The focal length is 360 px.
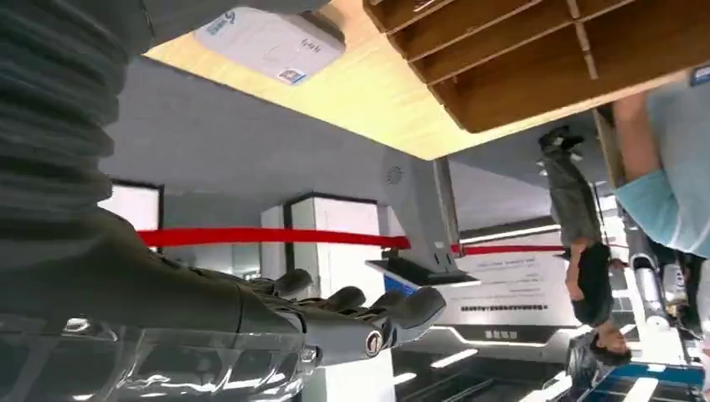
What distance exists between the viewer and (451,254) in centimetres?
158.7

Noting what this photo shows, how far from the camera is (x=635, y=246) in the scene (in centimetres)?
172.2
